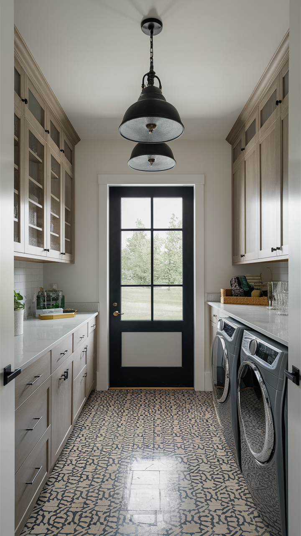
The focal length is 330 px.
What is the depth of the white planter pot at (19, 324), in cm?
202.1
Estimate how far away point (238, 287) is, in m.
3.20
